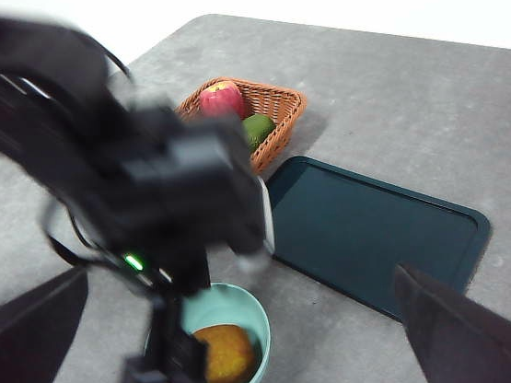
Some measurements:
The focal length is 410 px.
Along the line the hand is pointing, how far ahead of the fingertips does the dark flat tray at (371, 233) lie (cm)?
32.5cm
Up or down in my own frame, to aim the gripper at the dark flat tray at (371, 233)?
down
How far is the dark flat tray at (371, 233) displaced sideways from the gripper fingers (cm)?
15.3cm right
